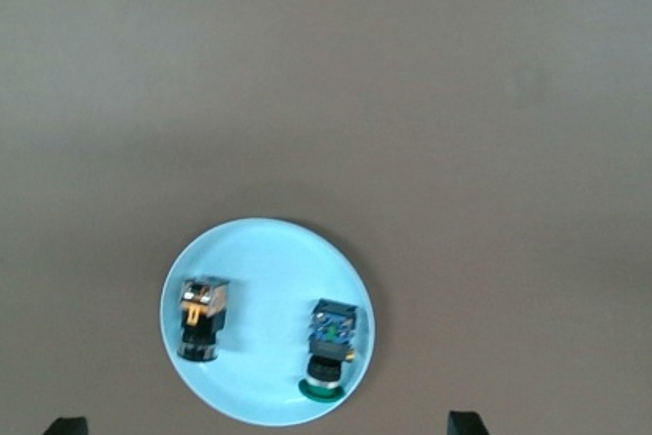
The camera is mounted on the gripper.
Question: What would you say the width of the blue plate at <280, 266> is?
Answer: I'd say 18 cm.

